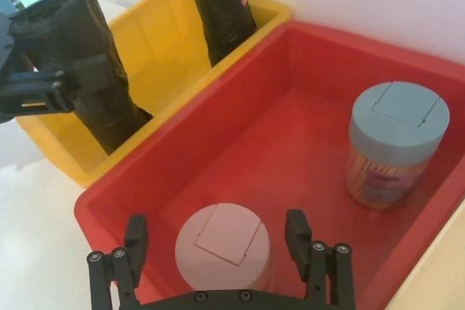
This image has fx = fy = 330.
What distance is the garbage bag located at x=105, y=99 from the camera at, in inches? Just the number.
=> 9.1
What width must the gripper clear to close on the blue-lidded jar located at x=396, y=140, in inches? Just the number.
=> 1.9
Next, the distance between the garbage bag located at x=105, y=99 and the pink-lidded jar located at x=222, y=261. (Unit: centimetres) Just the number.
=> 14.0
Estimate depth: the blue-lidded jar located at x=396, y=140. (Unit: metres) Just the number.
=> 0.175
